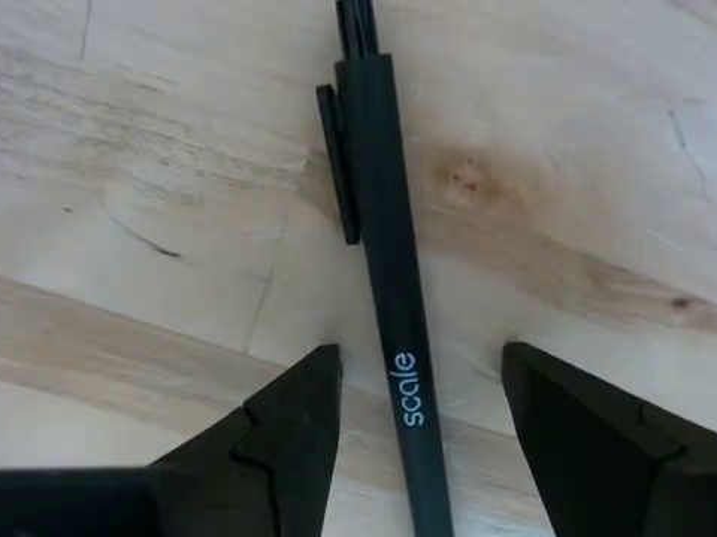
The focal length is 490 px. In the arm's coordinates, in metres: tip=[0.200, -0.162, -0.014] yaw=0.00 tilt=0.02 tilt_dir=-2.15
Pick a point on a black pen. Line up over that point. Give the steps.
Black pen: at (360, 111)
Spot straight below the gripper: (420, 357)
Error right in the picture: about -0.012 m
Error up in the picture: about 0.054 m
Picture right, in the arm's axes = (cos(yaw), sin(yaw)) = (cos(0.00), sin(0.00)) = (1.000, 0.000)
Picture up, in the arm's axes = (-sin(yaw), cos(yaw)) = (0.000, 1.000)
Move = error right * picture right + error up * picture up = -0.012 * (1.000, 0.000) + 0.054 * (0.000, 1.000) = (-0.012, 0.054) m
Target = tip + move = (0.200, -0.162) + (-0.012, 0.054) = (0.188, -0.108) m
Distance to move = sqrt((-0.012)^2 + 0.054^2) = 0.055 m
Lined up to begin with (within 0.02 m)? 0.055 >= 0.02, so no
